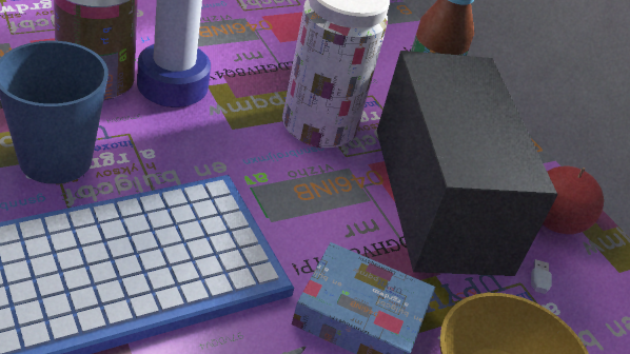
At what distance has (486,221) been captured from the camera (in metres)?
0.62

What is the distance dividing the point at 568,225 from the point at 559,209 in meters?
0.02

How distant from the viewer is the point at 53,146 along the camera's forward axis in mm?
621

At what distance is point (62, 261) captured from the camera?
57.8 cm

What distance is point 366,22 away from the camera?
2.164ft

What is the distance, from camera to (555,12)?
102.3cm

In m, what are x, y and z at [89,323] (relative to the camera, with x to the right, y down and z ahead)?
(-0.155, 0.101, 0.544)

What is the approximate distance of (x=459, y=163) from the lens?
61.6 centimetres

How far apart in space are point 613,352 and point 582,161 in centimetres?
43.9

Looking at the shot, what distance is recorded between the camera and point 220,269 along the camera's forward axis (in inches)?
23.66

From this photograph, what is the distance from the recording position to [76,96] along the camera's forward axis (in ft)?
2.20

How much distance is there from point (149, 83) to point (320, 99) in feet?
0.54

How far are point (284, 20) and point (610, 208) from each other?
46.3 cm

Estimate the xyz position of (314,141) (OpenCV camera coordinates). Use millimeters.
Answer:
(-1, -33, 740)

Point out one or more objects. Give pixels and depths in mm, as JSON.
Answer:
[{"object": "jar", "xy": [335, 59], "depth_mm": 678}, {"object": "plug", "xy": [540, 276], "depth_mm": 667}, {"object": "keyboard", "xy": [47, 290], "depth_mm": 558}, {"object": "cup", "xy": [58, 128], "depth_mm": 605}]
